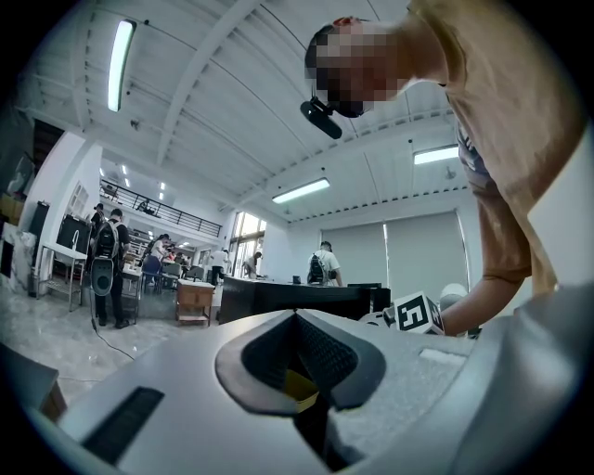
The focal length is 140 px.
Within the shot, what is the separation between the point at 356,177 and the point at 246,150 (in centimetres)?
195.1

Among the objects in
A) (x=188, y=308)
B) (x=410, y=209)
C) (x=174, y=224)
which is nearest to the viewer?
(x=188, y=308)

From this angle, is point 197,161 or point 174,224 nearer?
point 197,161

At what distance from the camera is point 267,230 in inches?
197.48

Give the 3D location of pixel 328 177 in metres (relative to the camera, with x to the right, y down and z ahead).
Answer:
(0.571, -1.139, 2.446)

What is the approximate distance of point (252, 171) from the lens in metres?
2.39

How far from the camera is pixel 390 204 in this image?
2909 mm

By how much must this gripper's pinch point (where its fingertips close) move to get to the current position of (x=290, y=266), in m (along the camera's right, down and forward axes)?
(-0.197, 0.792, 4.133)

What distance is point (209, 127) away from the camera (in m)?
1.48

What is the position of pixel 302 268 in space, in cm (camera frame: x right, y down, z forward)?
(14.4, 85.7, 402.8)

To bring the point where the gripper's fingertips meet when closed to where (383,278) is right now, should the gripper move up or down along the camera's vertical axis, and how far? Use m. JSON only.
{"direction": "down", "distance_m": 0.905}

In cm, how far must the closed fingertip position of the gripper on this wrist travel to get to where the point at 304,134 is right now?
212.5

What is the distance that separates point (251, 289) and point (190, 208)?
17.312 feet

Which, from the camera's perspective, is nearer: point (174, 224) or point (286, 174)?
point (286, 174)

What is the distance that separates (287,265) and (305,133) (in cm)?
353.8

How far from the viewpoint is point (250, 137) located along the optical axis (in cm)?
170.5

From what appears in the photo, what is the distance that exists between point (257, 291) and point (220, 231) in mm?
5405

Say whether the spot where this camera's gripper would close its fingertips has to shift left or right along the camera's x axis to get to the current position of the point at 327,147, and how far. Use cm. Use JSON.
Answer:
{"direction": "right", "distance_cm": 42.7}

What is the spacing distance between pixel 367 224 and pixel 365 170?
164.2 cm

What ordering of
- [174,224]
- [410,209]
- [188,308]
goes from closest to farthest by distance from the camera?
1. [188,308]
2. [410,209]
3. [174,224]

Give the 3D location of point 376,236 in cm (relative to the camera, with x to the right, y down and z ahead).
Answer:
(197.8, -7.6, 324.6)

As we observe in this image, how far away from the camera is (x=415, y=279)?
2.61 m

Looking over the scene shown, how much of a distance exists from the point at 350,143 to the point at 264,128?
3.823ft

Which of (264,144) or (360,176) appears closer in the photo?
(264,144)

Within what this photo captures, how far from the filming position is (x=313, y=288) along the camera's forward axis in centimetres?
27.8

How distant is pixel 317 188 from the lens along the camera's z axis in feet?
7.30

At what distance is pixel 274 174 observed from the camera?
247.2cm
